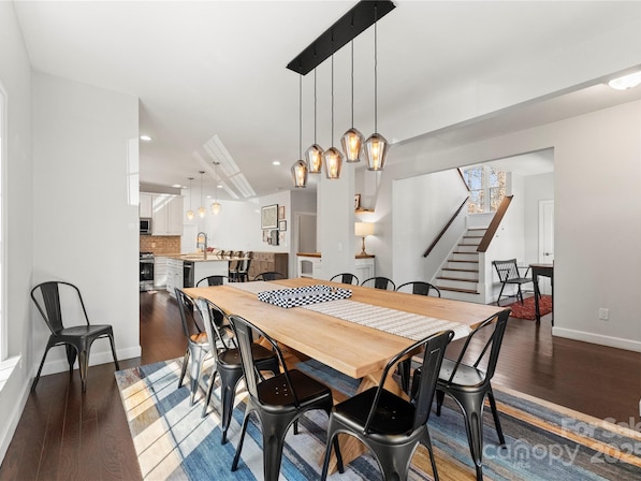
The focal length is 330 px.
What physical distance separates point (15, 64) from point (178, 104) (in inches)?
55.3

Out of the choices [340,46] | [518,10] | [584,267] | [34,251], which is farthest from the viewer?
[584,267]

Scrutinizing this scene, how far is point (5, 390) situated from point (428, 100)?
12.8 feet

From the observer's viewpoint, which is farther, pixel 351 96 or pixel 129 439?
pixel 351 96

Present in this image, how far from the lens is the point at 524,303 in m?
5.78

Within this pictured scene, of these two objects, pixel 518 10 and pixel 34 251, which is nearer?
pixel 518 10

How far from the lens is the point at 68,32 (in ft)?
7.53

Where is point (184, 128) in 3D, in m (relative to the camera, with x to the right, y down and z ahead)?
(-1.72, -1.42, 4.20)

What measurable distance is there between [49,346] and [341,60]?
3.22m

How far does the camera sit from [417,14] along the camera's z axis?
206 cm

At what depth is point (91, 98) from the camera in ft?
10.1

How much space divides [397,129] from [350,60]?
131 centimetres

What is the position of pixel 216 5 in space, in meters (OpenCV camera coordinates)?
(-0.62, -1.40, 1.98)

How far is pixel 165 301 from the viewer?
6410 mm

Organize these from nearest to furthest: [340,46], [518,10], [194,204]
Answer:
[518,10] < [340,46] < [194,204]

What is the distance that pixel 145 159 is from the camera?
18.7ft

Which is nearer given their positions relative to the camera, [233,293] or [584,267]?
[233,293]

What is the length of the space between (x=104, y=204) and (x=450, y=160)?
14.7ft

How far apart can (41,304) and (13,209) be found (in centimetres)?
105

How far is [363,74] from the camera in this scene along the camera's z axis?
2839 mm

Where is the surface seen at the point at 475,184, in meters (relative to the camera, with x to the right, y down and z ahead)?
(3.94, -1.44, 8.27)

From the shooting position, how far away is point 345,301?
2406 millimetres

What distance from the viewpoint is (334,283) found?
3.28 metres
